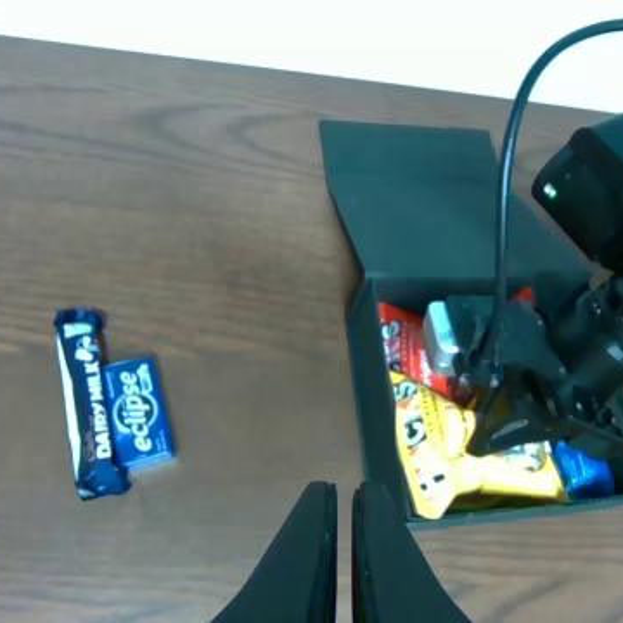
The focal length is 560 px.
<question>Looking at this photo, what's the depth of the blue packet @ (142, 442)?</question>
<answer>Approximately 0.401 m.</answer>
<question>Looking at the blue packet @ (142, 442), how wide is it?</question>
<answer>Approximately 0.036 m.</answer>
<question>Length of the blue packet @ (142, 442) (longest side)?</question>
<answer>Approximately 0.079 m.</answer>
